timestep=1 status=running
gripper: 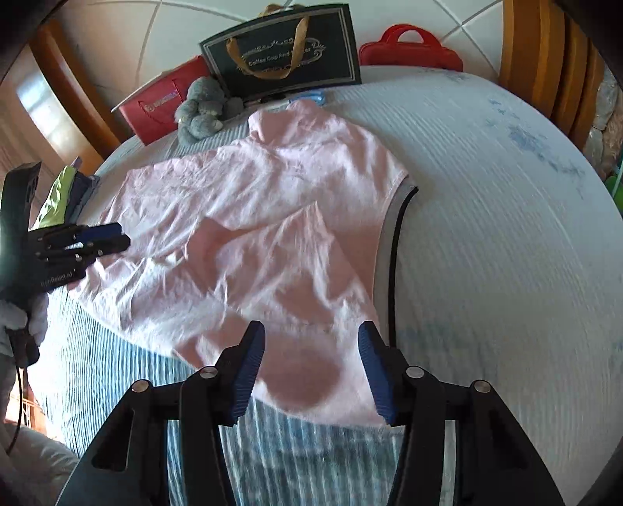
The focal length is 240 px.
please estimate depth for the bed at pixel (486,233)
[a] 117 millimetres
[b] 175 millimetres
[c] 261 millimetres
b
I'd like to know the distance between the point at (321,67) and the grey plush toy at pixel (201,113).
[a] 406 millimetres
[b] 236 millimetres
b
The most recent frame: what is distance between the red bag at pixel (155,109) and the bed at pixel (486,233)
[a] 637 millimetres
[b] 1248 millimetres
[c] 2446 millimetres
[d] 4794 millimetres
a
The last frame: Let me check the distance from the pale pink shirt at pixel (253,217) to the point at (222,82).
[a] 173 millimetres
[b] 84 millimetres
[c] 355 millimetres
c
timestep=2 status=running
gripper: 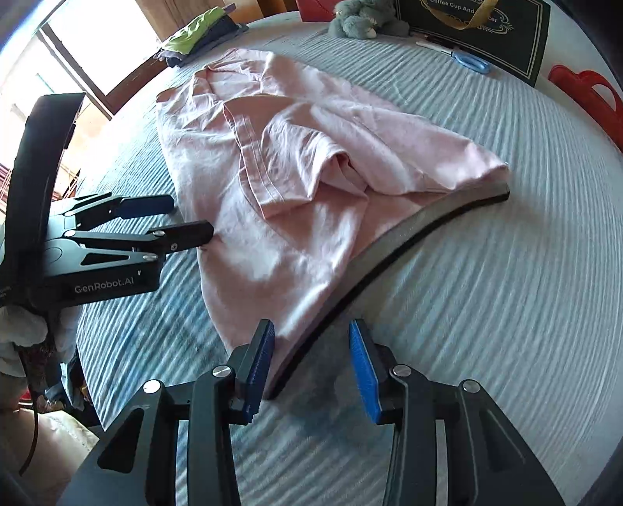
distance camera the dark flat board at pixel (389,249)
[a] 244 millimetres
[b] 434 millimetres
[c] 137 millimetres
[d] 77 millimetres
c
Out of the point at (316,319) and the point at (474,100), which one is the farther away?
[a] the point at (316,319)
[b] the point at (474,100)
b
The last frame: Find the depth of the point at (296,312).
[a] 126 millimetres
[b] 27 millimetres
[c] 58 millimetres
a
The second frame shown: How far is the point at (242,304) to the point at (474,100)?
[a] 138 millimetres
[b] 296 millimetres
b
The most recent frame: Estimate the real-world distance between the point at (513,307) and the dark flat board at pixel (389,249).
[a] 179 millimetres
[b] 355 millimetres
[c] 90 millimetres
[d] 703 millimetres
c
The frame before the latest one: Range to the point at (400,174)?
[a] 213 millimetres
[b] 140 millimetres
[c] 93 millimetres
a
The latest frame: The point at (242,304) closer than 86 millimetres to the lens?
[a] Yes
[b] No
b
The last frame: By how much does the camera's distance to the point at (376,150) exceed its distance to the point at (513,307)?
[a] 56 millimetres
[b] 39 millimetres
b
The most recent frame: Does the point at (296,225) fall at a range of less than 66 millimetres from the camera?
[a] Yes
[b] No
b
